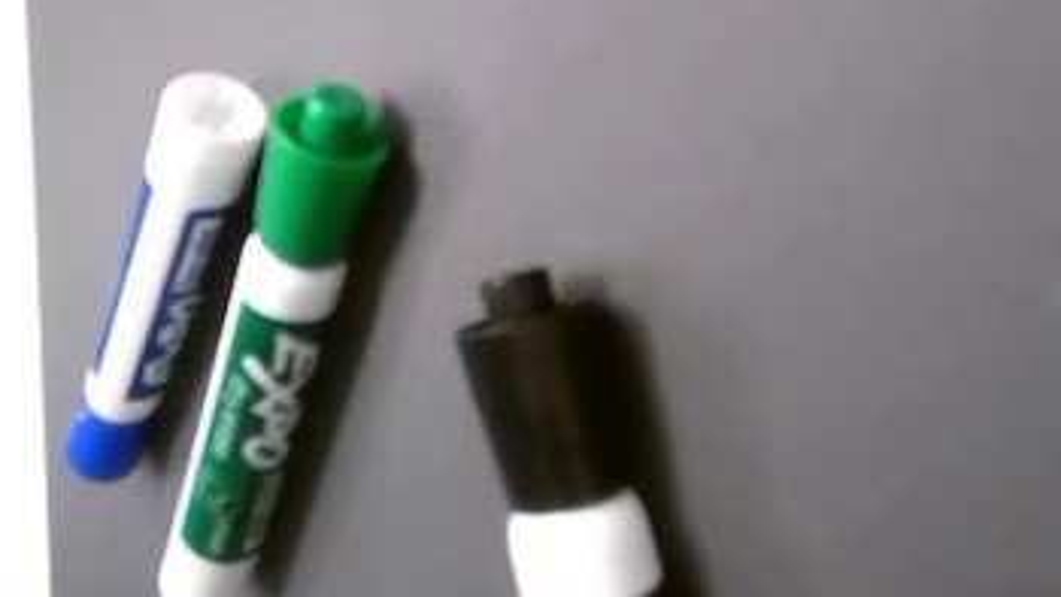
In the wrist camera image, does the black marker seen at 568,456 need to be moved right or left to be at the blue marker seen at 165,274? left
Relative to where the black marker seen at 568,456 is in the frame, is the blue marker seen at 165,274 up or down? up
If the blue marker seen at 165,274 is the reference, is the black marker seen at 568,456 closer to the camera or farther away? closer
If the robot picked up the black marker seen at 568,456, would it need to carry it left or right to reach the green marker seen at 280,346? left
